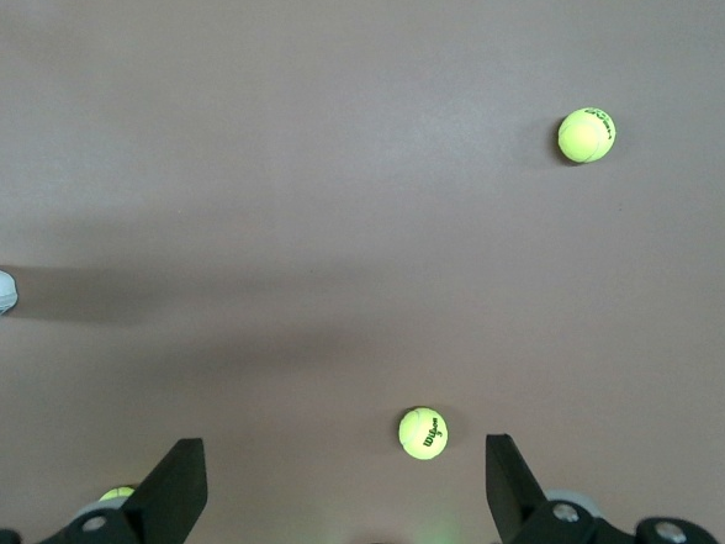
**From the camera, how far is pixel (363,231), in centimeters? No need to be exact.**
66cm

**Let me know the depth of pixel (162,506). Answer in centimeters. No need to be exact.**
12cm

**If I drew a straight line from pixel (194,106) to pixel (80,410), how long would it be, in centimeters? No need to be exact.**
48cm

